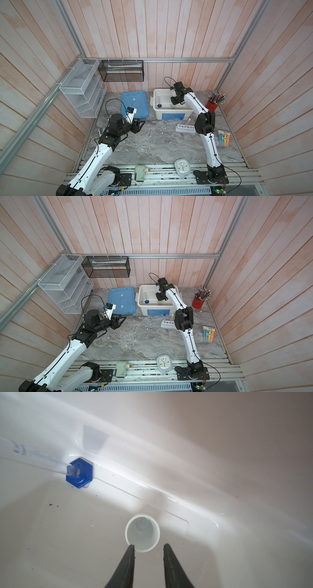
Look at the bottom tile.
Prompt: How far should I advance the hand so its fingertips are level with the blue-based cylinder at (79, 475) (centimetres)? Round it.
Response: Roughly 9 centimetres.

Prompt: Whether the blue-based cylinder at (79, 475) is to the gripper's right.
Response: no

